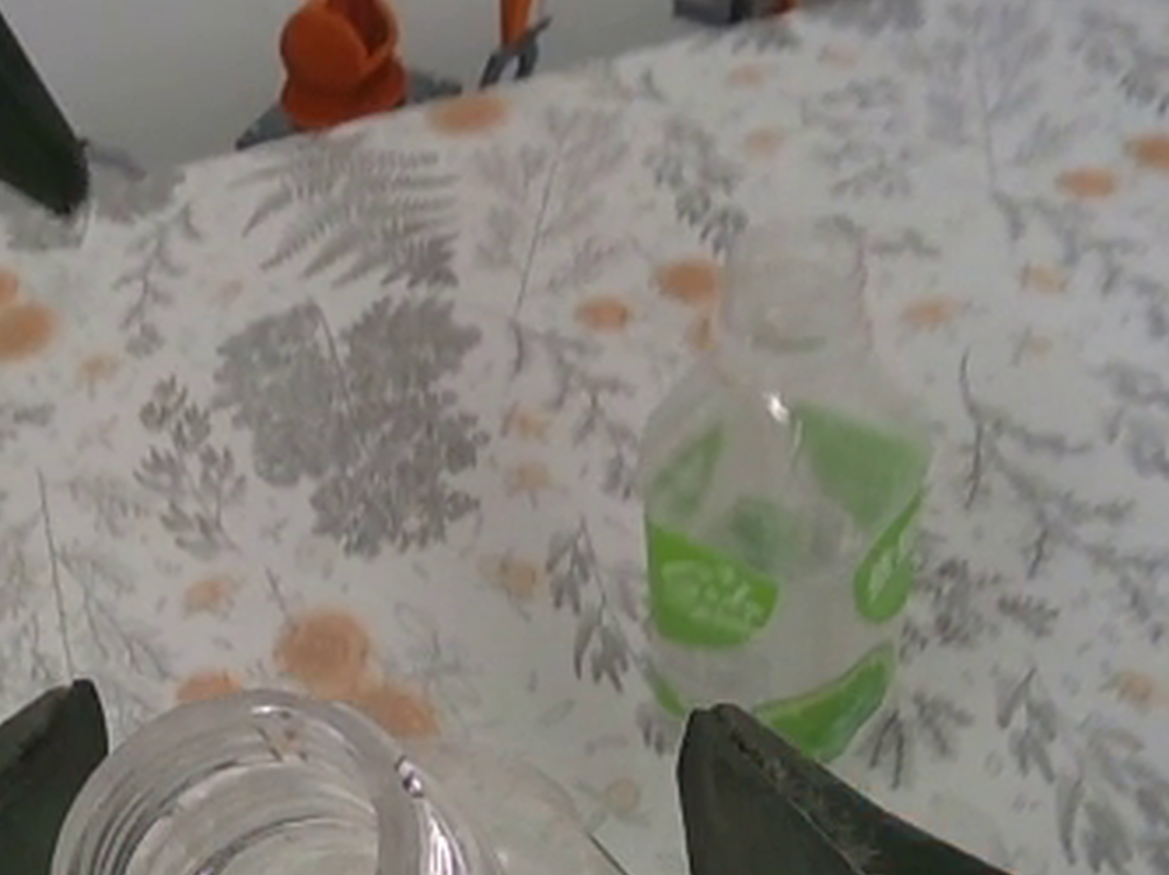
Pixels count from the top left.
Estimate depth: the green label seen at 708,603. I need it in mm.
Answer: 330
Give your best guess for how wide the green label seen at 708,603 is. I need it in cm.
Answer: 3.1
